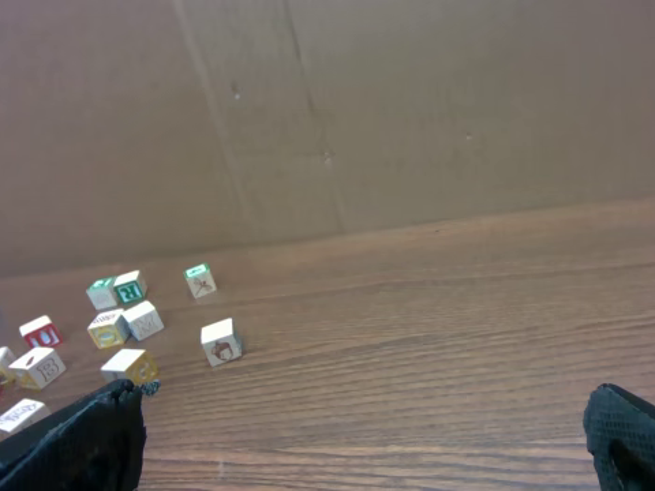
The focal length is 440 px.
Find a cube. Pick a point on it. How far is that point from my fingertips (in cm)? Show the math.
Where the fingertips would meet: at (374, 406), depth: about 9.5 cm
Cube: at (220, 340), depth: about 41.7 cm
Forward = object depth - fingertip depth = 41.7 - 9.5 = 32.2 cm
Right of the fingertips: about -14.6 cm
Down from the fingertips: about 5.6 cm
Total distance = sqrt(forward^2 + right^2 + down^2) = sqrt(32.2^2 + (-14.6)^2 + 5.6^2) = 35.8 cm
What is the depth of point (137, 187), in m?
0.68
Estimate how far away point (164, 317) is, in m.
0.54
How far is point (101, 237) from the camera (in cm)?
73.9
